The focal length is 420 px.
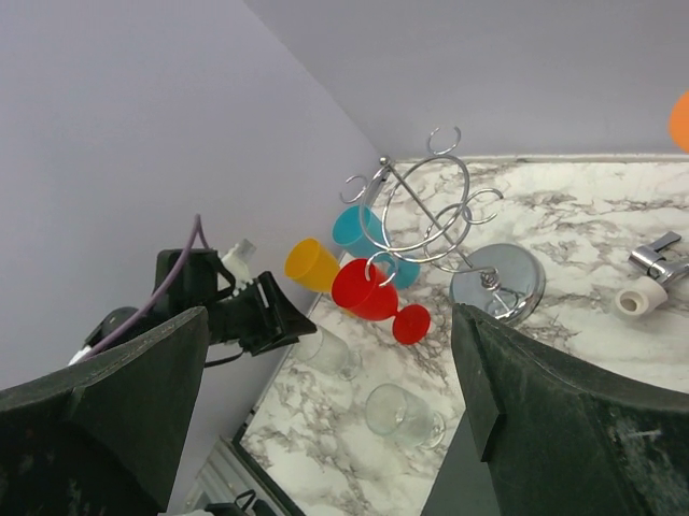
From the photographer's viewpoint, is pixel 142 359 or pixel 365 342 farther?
pixel 365 342

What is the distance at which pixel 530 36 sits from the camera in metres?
0.560

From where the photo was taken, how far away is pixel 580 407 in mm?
69

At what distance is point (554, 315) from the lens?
0.588 m

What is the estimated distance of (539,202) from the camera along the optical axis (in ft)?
2.291

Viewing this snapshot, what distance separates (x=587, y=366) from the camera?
8.9 cm

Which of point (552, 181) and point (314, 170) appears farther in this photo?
point (314, 170)

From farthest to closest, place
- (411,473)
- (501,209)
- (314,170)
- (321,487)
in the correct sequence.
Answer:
(314,170) > (501,209) > (321,487) > (411,473)

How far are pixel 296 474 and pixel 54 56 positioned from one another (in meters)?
0.757

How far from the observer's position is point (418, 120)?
0.851 m

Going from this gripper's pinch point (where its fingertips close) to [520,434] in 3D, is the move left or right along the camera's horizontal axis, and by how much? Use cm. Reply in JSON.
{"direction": "right", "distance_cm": 4.5}

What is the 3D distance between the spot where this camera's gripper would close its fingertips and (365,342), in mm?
647

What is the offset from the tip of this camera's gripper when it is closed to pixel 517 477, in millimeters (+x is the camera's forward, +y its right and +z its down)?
(-53, 45, 31)

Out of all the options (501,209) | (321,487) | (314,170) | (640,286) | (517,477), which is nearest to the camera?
(517,477)

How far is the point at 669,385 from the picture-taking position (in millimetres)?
468

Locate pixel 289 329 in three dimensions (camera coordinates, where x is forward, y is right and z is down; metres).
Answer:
(0.590, -0.082, 0.096)

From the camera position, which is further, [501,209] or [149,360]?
[501,209]

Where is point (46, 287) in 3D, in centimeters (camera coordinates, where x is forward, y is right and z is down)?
(64.5, -46.6, 4.1)

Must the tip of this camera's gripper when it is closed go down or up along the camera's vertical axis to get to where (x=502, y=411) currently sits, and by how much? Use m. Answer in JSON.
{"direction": "down", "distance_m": 0.018}

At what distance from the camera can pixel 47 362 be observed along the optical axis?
2.175 feet

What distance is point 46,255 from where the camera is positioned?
63.8 cm

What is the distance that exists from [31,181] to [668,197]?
0.907 meters

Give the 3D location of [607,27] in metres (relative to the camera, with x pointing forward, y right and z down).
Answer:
(0.500, 0.312, -0.281)

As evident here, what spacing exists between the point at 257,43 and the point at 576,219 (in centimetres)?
64.7

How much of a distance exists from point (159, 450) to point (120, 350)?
2.9 cm

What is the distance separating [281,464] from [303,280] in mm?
339

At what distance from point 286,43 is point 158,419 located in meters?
0.858
